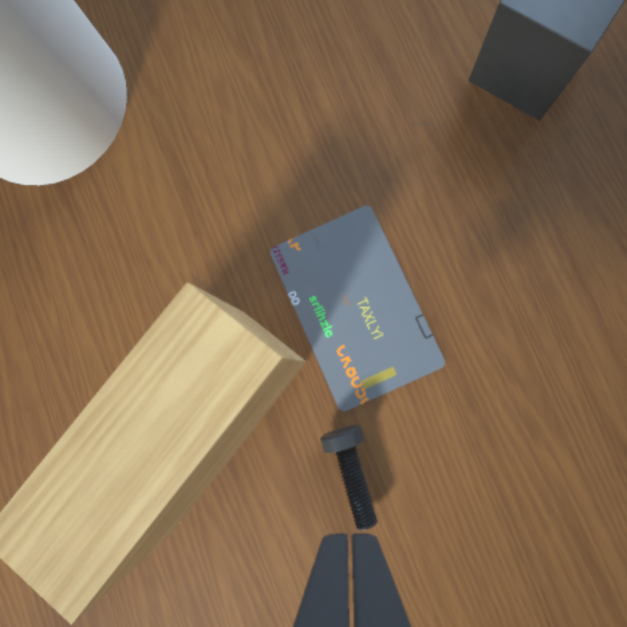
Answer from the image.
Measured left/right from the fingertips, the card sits 0.5 centimeters right.
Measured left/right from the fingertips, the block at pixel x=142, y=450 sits 6.3 centimeters left.
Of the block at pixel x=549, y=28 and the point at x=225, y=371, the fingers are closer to the point at x=225, y=371.
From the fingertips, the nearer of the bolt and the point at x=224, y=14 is the bolt.
